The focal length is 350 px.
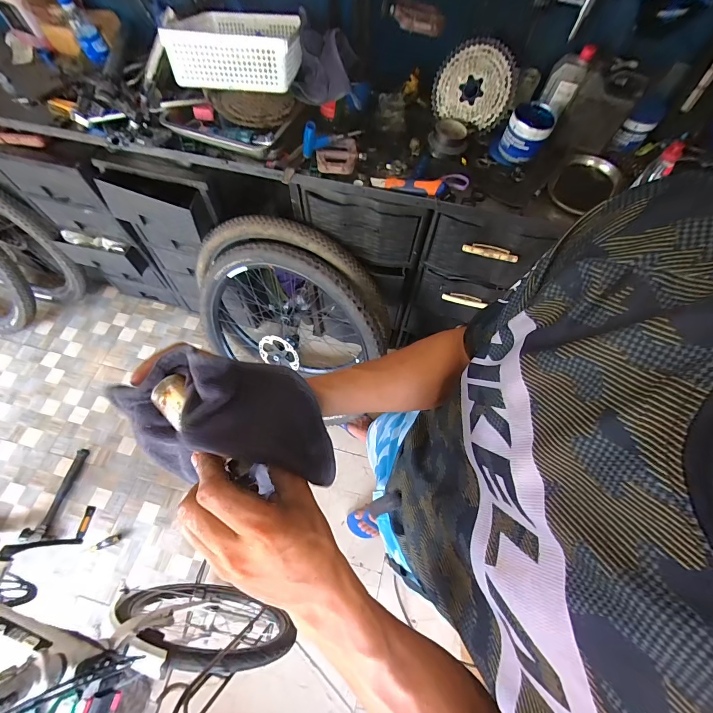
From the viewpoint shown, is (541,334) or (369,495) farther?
(369,495)

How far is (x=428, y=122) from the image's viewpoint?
2.965 feet

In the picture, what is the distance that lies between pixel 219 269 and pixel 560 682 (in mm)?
1168

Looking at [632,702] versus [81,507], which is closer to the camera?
[632,702]

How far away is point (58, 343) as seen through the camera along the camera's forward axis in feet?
5.19

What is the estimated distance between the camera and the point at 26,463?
1.36 metres

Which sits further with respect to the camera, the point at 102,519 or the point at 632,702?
the point at 102,519

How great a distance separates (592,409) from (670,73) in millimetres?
1091

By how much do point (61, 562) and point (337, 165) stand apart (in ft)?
5.38

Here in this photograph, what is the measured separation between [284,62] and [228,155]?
0.873 feet

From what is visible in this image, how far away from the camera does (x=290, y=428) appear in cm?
30.1

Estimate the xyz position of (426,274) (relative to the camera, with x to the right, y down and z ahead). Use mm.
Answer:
(214, -248, 1050)

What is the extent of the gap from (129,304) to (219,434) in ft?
5.79

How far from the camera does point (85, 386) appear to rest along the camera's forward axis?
149.5 centimetres

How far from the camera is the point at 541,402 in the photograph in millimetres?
227

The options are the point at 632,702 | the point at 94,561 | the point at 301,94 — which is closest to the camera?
the point at 632,702

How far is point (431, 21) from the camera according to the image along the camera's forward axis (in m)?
0.67

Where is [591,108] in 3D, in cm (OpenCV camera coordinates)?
(54.2, -57.1, 79.5)

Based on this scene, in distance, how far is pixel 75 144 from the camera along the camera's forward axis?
0.97 m

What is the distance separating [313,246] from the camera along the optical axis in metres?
0.99

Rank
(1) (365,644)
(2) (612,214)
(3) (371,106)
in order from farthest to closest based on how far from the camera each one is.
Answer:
(3) (371,106) → (1) (365,644) → (2) (612,214)

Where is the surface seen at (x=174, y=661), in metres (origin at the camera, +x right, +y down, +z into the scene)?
(-0.391, 0.654, 0.744)

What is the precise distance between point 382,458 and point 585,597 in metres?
0.52
